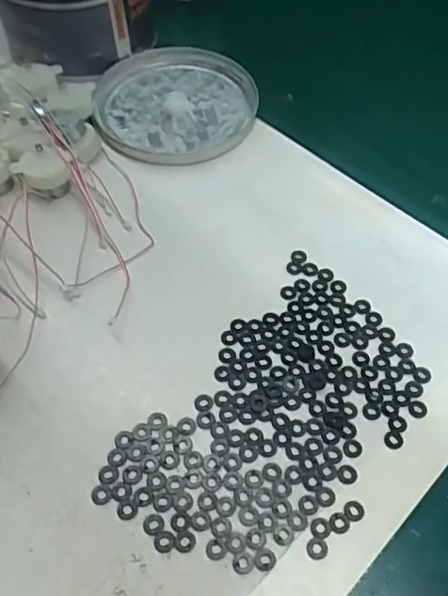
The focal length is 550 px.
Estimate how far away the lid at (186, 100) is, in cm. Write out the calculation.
Edges: (92, 102), (259, 102)
Physical size ≈ 13.6 cm
Apparent size = 259 − 92 = 167 px
Depth = focal length × physical size / apparent size = 550 × 13.6 / 167 = 44.8 cm
